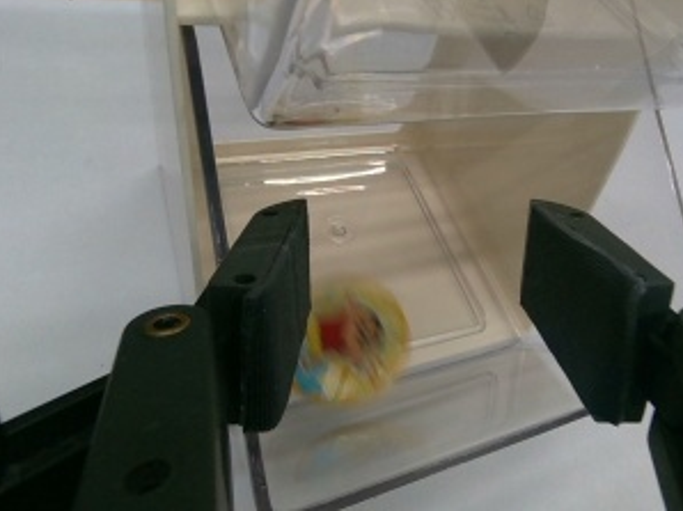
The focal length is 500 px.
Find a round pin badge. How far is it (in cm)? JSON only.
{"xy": [356, 342], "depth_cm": 18.6}
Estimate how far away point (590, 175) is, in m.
0.175
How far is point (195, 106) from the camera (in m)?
0.094
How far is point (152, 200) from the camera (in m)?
0.217
